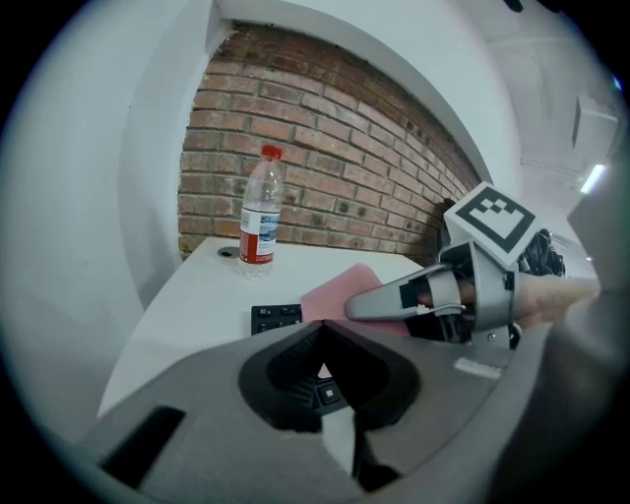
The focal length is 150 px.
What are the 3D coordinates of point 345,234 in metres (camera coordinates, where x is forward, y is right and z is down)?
(0.535, 0.099, -0.056)

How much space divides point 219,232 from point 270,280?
25.6 centimetres

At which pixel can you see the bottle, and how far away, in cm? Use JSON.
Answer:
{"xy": [259, 213], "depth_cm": 21.6}

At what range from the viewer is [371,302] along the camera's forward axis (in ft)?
0.41

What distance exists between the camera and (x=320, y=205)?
46.3 cm

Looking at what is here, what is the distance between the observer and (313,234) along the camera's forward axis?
49.5 cm

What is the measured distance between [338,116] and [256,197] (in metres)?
0.40

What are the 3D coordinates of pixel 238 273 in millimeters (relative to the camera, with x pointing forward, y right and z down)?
(268, -154, 45)

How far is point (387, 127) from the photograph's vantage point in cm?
42.4

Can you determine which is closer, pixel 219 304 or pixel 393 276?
pixel 219 304

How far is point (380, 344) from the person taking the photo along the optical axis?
66 millimetres

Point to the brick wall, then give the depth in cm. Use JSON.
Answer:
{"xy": [324, 148], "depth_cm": 39.7}

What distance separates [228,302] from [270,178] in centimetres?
20.0

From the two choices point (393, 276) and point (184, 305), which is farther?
point (393, 276)

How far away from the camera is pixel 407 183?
1.780 feet

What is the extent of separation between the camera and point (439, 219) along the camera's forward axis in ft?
2.32

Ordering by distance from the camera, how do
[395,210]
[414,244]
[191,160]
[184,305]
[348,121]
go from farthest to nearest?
[414,244], [395,210], [348,121], [191,160], [184,305]

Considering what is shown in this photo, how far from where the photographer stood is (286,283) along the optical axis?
279 millimetres

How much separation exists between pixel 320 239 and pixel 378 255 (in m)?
0.26
